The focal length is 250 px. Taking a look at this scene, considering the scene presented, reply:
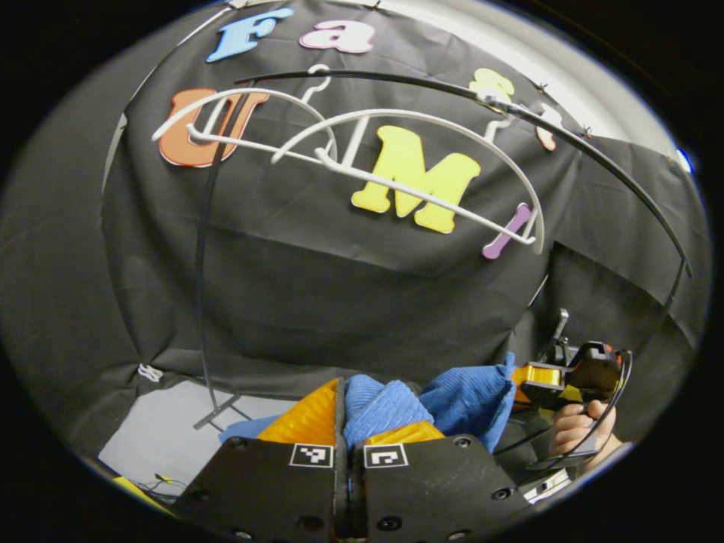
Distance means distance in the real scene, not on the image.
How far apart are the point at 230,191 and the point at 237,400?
1.04m

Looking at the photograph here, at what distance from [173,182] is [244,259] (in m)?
0.36

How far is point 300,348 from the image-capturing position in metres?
0.84

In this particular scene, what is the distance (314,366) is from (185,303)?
0.58 metres

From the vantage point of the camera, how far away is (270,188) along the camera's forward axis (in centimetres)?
58.0

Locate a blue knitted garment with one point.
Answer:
[458, 400]

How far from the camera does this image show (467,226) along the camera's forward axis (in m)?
0.72

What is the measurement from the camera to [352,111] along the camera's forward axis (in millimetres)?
518

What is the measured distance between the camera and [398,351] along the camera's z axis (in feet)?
2.98

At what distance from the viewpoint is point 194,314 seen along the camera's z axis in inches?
28.92

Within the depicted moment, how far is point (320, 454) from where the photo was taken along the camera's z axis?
2.17 inches

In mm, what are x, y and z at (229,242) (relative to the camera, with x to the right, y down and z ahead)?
(-383, -98, 623)

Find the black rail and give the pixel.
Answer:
[550,128]

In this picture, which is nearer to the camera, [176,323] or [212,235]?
[212,235]

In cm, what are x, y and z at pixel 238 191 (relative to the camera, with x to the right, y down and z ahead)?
(-33.3, -24.9, 56.4)

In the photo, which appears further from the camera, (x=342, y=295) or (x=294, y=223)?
(x=342, y=295)

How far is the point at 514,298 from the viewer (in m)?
0.84

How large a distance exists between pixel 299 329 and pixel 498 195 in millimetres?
853

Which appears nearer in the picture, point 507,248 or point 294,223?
point 294,223
